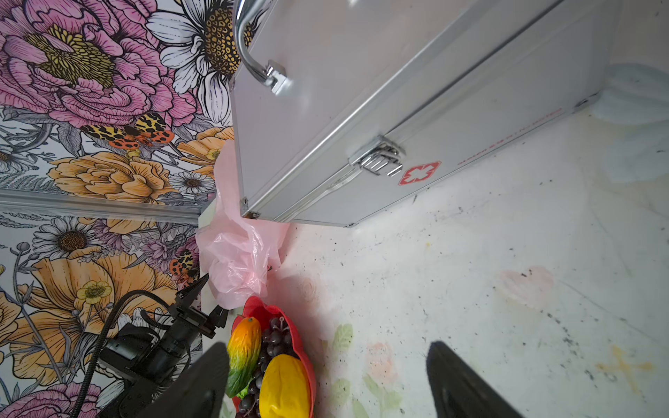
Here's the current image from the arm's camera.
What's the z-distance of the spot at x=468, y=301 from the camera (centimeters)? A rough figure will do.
The depth of the spot at x=468, y=301 is 23 cm.
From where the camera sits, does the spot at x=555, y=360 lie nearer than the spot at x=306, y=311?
Yes
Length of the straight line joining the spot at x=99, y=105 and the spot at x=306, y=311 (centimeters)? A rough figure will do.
The estimated distance from the spot at x=306, y=311 to the spot at x=99, y=105 is 51 cm.
